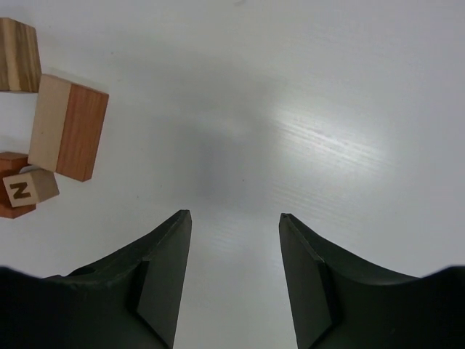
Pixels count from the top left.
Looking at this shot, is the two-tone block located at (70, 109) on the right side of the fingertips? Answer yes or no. no
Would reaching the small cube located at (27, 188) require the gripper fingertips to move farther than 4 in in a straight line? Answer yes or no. yes
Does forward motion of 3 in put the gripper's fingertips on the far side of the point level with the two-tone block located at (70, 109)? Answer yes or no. no
